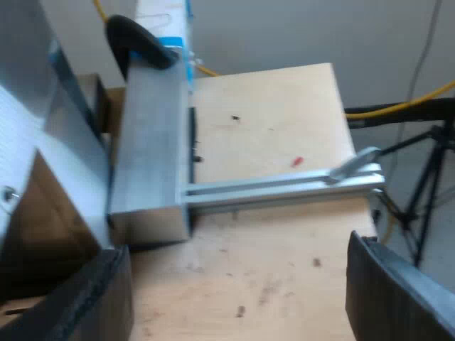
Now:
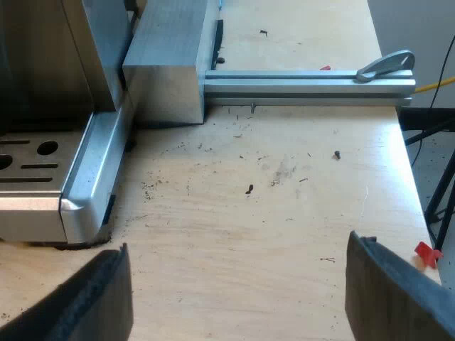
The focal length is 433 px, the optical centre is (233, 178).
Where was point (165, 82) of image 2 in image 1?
[149, 217]
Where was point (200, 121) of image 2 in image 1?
[186, 237]
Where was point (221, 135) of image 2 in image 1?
[208, 250]
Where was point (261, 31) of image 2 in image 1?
[233, 117]
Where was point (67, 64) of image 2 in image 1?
[57, 231]
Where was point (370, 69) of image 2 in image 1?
[338, 172]
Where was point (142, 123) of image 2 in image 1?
[131, 246]
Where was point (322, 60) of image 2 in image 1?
[294, 149]
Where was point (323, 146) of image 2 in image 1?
[304, 252]
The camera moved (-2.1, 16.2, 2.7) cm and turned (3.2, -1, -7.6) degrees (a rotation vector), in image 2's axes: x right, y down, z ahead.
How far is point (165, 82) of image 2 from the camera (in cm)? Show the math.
Same point in image 1: (149, 217)
Lens distortion: small
With the camera's turn undone = (149, 217) rotated by (-3.2, 1, 7.6) degrees = (150, 230)
Shift in y = 230 - 82 = 148 px
Pixels from centre = 230 - 178 = 52 px
Depth = (focal length * move down - pixels from centre * move ahead) / shift = (433 * 16.2 - 52 * 2.7) / 148 = (7014.6 - 140.4) / 148 = 6874.2 / 148 = 46.4 cm
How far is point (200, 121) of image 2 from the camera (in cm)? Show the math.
Same point in image 1: (186, 237)
Lens distortion: small
With the camera's turn undone = (186, 237) rotated by (-3.2, 1, 7.6) degrees = (184, 255)
Shift in y = 255 - 121 = 134 px
Pixels from centre = 255 - 178 = 77 px
Depth = (focal length * move down - pixels from centre * move ahead) / shift = (433 * 16.2 - 77 * 2.7) / 134 = (7014.6 - 207.9) / 134 = 6806.7 / 134 = 50.8 cm
